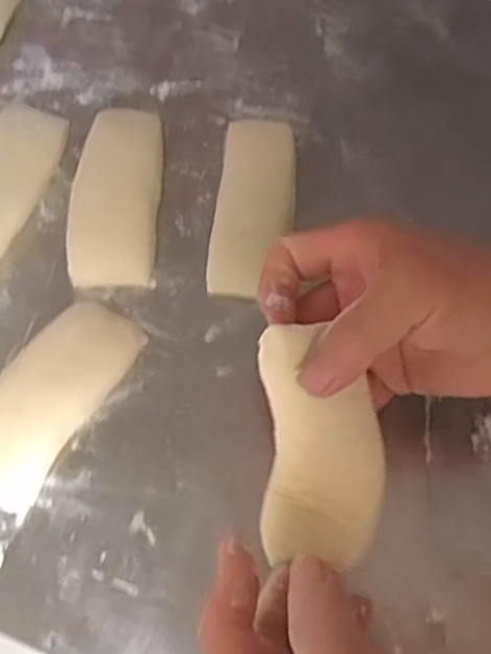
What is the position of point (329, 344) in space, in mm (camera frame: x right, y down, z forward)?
(34, 8, 303)

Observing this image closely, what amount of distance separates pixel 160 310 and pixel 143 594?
6.19 inches

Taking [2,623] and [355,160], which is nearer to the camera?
[2,623]

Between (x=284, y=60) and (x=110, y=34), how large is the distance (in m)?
0.118

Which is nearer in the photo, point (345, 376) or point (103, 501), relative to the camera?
point (345, 376)

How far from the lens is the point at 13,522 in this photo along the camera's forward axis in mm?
365

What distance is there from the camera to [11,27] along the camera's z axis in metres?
0.517

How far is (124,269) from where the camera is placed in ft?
1.397

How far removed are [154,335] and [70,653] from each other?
172 mm

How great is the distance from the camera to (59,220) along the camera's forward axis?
0.446 metres

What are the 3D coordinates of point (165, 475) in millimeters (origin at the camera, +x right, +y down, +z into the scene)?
(-41, 77, 375)

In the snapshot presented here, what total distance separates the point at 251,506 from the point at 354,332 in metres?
0.121

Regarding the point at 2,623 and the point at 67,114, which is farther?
the point at 67,114

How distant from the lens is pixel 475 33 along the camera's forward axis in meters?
0.513

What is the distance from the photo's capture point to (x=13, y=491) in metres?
0.370

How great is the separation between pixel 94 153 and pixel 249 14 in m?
0.162

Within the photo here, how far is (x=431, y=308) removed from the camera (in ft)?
0.990

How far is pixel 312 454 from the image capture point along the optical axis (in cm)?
31.7

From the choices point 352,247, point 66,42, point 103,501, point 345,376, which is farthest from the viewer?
point 66,42

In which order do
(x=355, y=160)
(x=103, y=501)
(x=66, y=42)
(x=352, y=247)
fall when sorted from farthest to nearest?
1. (x=66, y=42)
2. (x=355, y=160)
3. (x=103, y=501)
4. (x=352, y=247)

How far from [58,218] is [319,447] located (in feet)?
0.744

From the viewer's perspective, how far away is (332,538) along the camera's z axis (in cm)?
32.4

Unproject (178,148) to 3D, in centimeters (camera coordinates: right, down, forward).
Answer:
(-4.2, -10.9, 46.8)
